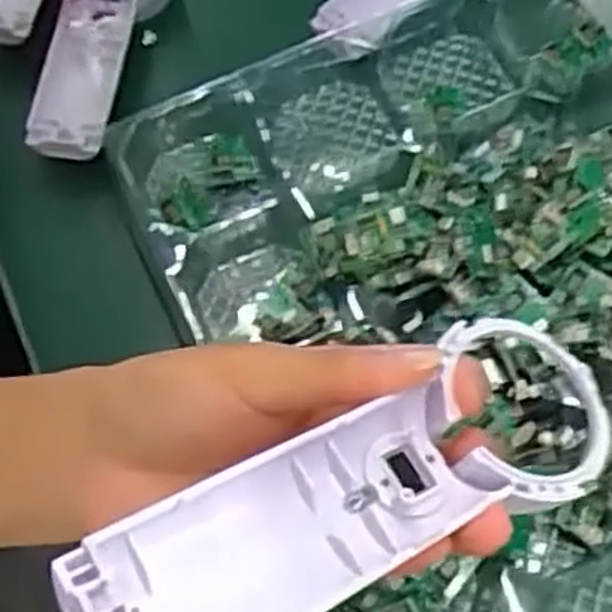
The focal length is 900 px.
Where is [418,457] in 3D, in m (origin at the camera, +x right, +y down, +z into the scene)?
(0.033, 0.044, 0.261)

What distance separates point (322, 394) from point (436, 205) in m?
0.24

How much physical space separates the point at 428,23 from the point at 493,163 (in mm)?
110

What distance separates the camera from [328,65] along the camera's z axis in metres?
0.54

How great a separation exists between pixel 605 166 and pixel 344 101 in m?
0.16

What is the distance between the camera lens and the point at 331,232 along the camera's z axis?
0.47 meters

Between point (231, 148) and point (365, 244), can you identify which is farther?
point (231, 148)

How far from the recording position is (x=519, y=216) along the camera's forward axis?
458mm

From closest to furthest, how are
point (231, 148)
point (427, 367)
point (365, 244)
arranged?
point (427, 367) < point (365, 244) < point (231, 148)

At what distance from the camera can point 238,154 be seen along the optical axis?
51.6 centimetres

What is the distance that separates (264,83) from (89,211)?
0.492 feet

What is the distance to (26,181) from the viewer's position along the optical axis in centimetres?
58.2

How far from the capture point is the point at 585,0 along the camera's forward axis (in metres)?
0.57

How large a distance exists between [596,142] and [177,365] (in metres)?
0.29

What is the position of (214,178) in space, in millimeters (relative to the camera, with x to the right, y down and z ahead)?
(-51, -71, 512)

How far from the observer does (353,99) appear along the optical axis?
53.4 centimetres

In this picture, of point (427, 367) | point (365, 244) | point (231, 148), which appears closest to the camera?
point (427, 367)

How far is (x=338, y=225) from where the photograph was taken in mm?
476

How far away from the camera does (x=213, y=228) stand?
491 millimetres

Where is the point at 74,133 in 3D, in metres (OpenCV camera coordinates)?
(-0.127, -0.094, 0.503)
